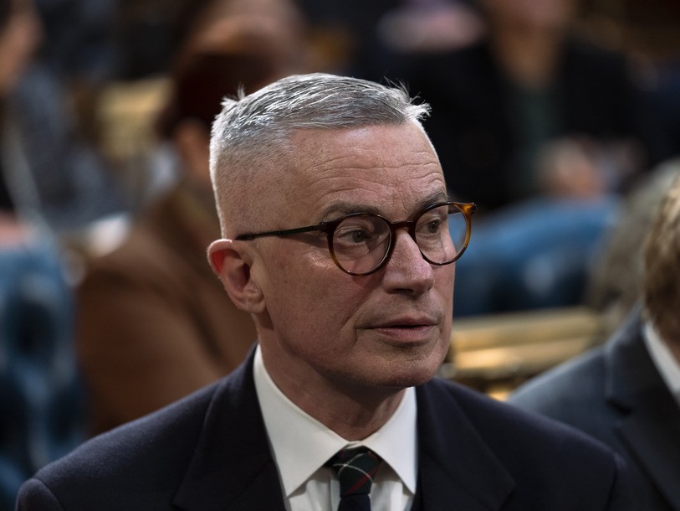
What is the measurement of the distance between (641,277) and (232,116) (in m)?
1.32

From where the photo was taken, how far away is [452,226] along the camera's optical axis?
6476mm

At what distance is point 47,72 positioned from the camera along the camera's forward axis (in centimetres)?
889

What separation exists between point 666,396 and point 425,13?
252 inches

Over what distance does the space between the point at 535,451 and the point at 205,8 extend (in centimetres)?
459

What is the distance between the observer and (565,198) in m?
8.16

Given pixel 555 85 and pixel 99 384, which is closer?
pixel 99 384

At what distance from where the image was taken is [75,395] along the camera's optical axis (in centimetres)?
527

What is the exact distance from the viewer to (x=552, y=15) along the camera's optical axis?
8.89 m

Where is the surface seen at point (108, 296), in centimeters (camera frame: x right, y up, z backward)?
(-51, -9, -508)

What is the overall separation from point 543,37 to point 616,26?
3166 millimetres

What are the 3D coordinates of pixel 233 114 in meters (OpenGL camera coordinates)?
(-0.14, 0.19, -3.13)

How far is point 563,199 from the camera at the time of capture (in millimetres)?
8086

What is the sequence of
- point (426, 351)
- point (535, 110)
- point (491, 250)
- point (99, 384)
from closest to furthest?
point (426, 351) < point (99, 384) < point (491, 250) < point (535, 110)

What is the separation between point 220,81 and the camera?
5.16 metres

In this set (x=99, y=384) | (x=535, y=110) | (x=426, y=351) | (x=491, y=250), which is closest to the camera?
(x=426, y=351)

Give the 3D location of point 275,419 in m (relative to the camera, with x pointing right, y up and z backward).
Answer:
(-0.09, -0.23, -3.17)

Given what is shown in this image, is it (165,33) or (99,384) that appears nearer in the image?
(99,384)

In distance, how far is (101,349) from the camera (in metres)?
5.04

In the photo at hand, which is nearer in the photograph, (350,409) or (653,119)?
(350,409)

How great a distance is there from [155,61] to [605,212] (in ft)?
10.7

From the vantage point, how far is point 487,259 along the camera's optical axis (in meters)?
6.63

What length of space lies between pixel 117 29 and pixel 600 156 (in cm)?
237
